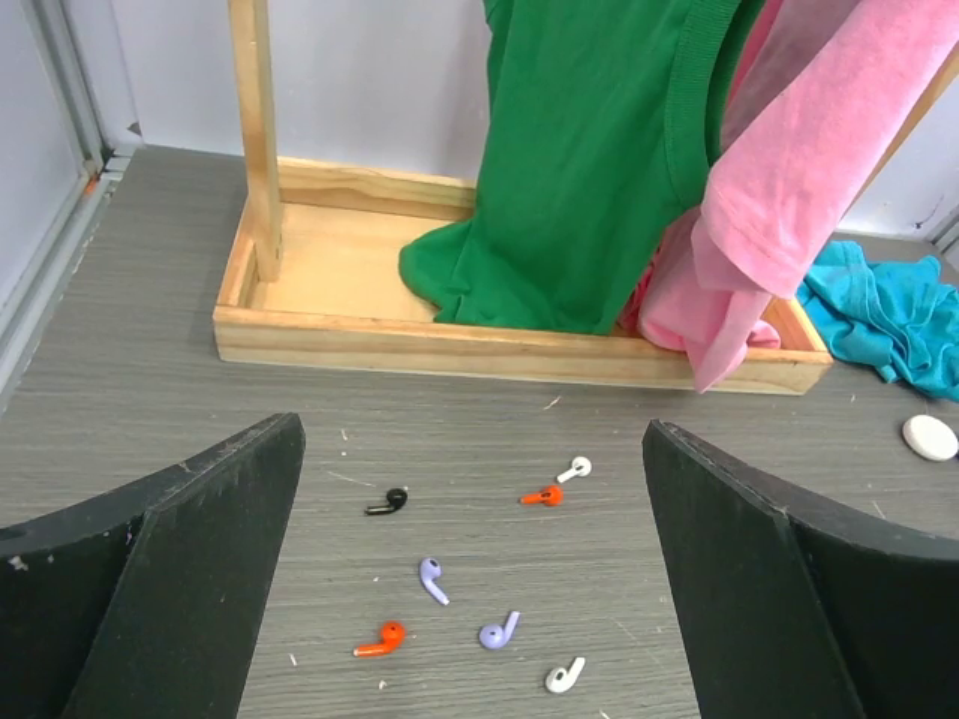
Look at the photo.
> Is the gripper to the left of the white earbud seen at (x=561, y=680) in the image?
yep
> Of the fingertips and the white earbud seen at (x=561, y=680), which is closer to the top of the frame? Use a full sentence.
The fingertips are nearer the top of the frame than the white earbud seen at (x=561, y=680).
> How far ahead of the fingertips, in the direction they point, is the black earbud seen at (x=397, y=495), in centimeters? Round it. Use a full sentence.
Moving straight along its axis, the tool tip reaches the level of the black earbud seen at (x=397, y=495) after 12 cm.
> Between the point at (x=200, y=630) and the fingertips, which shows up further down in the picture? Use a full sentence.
In the picture, the point at (x=200, y=630) appears further down.
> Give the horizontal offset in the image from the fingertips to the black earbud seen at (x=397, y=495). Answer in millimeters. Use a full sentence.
The side offset from the fingertips to the black earbud seen at (x=397, y=495) works out to 59 mm to the left.
